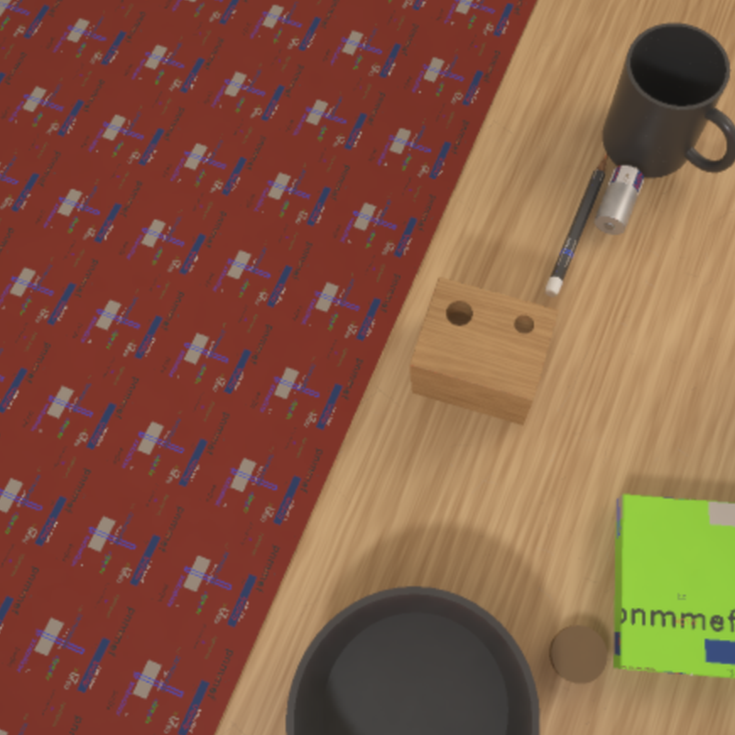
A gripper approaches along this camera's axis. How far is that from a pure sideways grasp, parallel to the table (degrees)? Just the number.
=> 70
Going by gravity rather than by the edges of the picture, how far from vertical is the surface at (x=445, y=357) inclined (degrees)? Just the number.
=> 90
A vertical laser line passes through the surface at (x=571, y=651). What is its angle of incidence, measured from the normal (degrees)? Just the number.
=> 0
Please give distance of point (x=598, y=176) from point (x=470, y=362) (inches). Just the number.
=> 8.7
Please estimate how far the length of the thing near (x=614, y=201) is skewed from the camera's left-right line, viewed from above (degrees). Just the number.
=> 66
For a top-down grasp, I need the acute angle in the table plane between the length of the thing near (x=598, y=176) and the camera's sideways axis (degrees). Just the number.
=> 66
